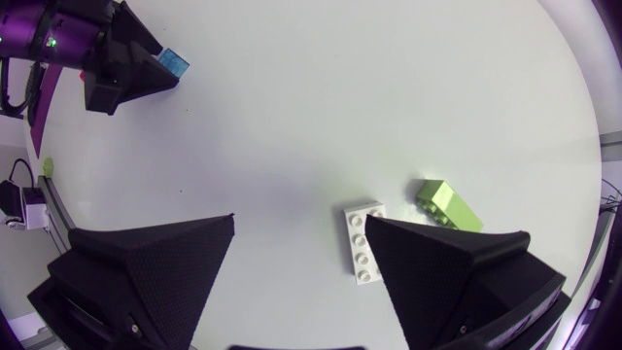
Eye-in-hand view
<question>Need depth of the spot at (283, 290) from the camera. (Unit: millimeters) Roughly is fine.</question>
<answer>180mm</answer>
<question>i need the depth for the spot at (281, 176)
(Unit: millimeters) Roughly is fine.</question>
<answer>185mm</answer>
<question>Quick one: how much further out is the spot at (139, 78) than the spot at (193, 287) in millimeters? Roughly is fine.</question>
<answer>57mm</answer>
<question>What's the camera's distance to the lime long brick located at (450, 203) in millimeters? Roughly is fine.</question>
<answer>141mm</answer>
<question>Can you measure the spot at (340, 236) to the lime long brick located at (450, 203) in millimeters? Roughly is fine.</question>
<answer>95mm</answer>
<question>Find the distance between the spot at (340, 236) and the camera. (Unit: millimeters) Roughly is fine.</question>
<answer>178mm</answer>
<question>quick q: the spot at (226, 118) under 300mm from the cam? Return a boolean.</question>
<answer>true</answer>
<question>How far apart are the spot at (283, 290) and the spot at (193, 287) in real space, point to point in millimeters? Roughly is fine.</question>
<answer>130mm</answer>
